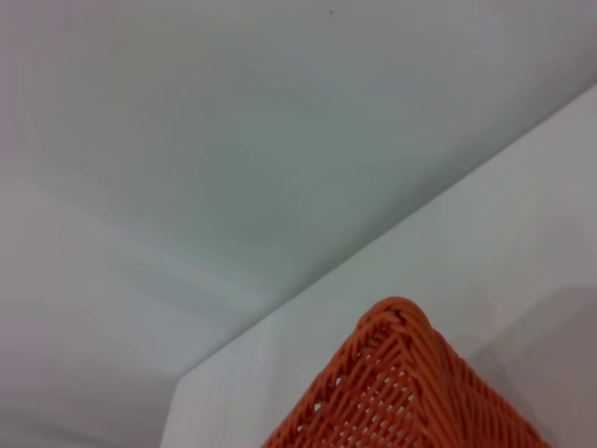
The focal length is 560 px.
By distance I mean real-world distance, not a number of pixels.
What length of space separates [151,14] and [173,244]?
26.7 centimetres

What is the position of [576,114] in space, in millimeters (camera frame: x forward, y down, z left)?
(393, -76, -187)

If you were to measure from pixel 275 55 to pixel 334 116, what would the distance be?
69 millimetres

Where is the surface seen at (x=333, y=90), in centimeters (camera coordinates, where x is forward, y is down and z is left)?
(43.0, -10.3, -2.2)

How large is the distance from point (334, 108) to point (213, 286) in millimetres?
303

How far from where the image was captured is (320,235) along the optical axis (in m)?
0.573

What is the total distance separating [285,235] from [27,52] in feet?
0.912

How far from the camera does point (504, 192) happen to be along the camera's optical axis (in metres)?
0.409

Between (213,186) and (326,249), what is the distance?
141 millimetres

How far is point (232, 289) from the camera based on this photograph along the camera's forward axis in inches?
26.28

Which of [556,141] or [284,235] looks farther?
[284,235]

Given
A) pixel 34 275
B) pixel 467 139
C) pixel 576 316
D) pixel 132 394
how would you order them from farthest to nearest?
pixel 132 394 > pixel 34 275 > pixel 467 139 > pixel 576 316

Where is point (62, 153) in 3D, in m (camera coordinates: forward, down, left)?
(0.507, -0.064, 0.216)

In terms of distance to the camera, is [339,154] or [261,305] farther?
[261,305]

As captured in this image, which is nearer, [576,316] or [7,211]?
[576,316]

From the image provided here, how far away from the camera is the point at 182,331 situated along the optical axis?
75.4 cm

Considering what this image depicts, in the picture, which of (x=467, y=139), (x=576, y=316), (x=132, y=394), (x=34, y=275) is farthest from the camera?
(x=132, y=394)

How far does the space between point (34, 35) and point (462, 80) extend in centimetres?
31.5

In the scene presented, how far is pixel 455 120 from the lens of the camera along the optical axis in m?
0.446

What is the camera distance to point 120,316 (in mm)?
732

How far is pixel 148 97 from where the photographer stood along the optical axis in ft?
1.477

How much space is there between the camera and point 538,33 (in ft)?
1.261

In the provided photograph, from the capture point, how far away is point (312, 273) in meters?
0.624
